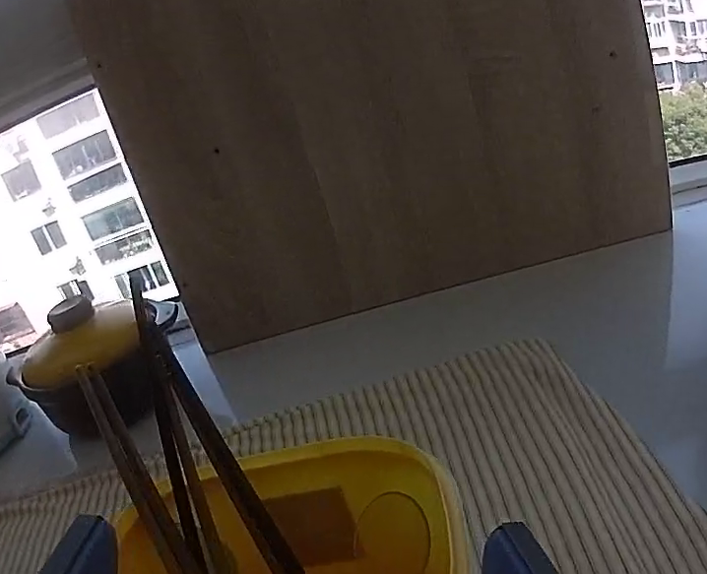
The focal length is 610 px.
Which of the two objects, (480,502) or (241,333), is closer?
(480,502)

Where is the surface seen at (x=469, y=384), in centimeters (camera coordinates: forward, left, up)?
(47.5, -9.3, -7.6)

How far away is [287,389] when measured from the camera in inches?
21.54

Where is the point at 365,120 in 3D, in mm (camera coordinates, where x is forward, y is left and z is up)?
(568, -14, 160)

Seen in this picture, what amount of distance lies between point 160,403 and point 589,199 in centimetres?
52.0

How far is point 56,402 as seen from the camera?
52.1 centimetres

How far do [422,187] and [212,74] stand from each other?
9.10 inches

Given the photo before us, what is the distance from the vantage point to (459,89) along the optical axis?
1.846 ft

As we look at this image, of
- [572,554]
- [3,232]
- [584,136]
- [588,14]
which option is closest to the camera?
[572,554]

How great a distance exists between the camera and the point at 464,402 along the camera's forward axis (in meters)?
0.458

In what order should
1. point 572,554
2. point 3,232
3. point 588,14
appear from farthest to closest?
point 3,232 → point 588,14 → point 572,554

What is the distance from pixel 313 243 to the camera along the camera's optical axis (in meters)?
0.609

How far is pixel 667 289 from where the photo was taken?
533mm

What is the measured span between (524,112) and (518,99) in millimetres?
14

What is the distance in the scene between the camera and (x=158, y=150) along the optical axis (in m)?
0.559

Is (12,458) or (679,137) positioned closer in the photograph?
(12,458)

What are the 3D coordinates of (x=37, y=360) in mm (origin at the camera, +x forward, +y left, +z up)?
(537, 310, -67)

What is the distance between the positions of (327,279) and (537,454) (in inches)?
11.97

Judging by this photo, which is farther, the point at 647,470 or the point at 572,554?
the point at 647,470

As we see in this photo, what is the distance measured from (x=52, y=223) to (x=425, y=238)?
1.453ft

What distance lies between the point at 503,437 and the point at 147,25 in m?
0.473

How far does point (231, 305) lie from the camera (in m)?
0.625

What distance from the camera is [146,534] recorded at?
0.778 feet
